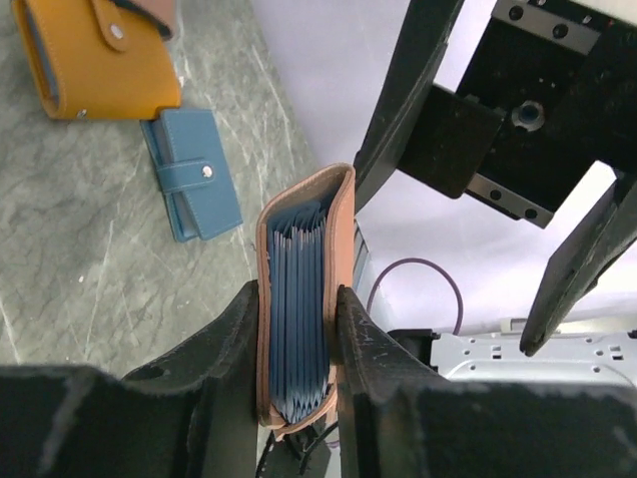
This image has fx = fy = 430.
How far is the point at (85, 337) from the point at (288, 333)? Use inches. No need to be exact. About 8 in.
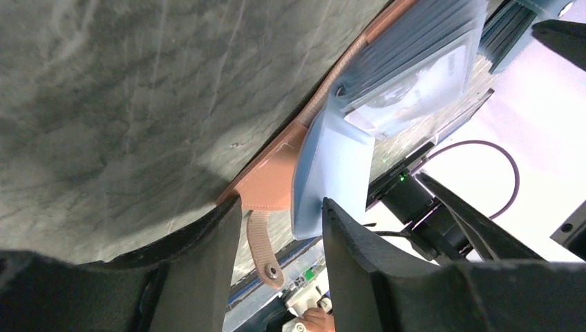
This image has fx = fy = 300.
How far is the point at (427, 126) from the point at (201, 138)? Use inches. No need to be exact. About 14 in.
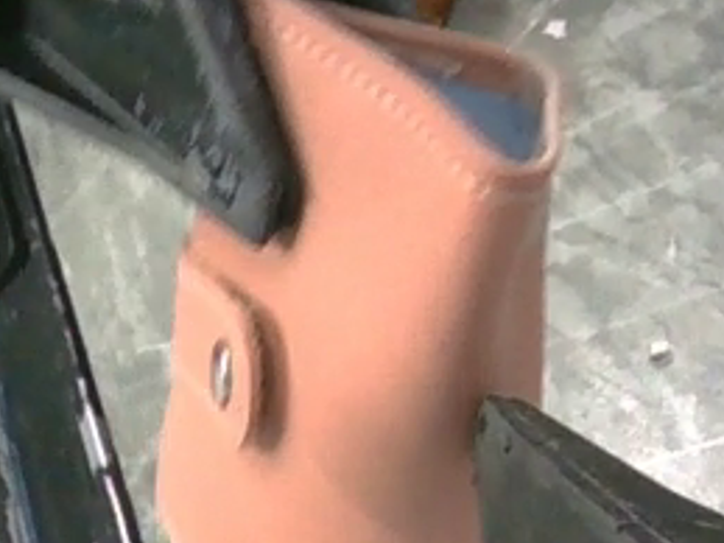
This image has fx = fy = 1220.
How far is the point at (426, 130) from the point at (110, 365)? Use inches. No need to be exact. About 16 in.
